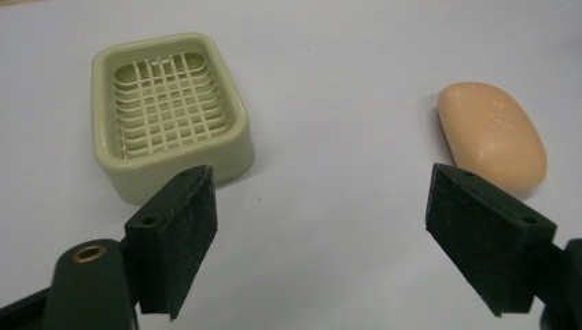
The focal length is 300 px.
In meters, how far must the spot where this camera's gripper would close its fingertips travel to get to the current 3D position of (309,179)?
0.071

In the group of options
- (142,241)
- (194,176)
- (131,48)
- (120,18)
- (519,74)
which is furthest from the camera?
(120,18)

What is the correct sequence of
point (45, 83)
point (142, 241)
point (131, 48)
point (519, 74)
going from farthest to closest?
point (519, 74)
point (45, 83)
point (131, 48)
point (142, 241)

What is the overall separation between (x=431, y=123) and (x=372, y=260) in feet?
0.394

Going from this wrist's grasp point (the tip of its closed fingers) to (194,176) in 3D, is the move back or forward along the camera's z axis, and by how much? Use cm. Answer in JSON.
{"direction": "back", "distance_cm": 2.4}

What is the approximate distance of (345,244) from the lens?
159 mm

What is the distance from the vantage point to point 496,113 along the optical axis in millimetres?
188

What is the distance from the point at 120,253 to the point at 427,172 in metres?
0.179

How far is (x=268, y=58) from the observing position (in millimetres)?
262

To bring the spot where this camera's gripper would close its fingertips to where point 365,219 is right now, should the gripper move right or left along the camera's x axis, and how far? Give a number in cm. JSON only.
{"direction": "right", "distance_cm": 3.2}

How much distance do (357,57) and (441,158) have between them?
0.124 metres

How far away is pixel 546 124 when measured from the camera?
0.725 feet

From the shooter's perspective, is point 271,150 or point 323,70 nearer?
point 271,150

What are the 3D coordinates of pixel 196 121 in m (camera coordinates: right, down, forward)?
(-0.061, -0.028, 0.196)

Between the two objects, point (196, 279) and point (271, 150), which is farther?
point (271, 150)

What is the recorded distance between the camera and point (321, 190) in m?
0.179

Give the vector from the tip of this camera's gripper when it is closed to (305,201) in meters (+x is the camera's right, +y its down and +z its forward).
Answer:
(-0.001, 0.015, 0.062)

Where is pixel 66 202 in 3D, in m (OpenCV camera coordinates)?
(-0.128, 0.022, 0.168)

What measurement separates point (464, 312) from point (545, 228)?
10.0cm

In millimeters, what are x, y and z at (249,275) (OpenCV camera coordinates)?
(-20, 55, 147)

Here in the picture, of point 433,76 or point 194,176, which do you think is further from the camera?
point 433,76

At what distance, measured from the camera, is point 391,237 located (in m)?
0.162

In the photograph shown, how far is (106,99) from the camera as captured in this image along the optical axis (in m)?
0.179

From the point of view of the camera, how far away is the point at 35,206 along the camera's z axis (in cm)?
16.6

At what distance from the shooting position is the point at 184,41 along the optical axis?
0.221m

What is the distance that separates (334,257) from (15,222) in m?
0.173

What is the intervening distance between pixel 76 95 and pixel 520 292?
279 millimetres
